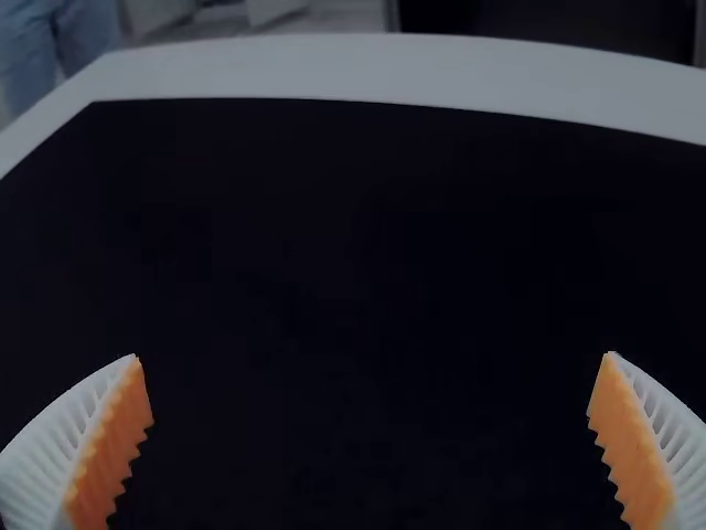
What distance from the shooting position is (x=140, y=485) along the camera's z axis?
30.9cm

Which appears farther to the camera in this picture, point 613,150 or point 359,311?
point 613,150

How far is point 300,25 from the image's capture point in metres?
3.25

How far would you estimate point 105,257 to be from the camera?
0.47 m

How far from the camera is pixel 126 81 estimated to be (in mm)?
845

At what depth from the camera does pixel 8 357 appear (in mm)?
398

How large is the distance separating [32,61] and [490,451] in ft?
5.28

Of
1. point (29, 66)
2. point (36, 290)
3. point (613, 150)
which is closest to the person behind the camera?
point (36, 290)

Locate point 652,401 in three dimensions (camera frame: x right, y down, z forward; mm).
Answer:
(58, 25, 106)

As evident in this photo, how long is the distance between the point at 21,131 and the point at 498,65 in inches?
27.77

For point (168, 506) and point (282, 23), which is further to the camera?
point (282, 23)

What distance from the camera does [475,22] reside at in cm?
129.1

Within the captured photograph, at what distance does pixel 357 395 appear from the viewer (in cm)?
34.4

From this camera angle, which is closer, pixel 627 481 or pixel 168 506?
pixel 627 481

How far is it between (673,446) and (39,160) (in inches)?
29.47

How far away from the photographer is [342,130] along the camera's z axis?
579 mm

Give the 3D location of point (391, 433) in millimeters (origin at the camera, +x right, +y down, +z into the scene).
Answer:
(16, 85, 322)

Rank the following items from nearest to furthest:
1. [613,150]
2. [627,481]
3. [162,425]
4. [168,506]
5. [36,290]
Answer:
[627,481] < [168,506] < [162,425] < [36,290] < [613,150]

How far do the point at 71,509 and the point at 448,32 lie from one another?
4.676 feet

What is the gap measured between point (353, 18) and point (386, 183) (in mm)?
3091

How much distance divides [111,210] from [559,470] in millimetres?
448

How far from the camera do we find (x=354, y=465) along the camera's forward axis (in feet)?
1.01

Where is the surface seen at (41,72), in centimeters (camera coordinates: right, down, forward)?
(-90.9, -58.0, 140.9)
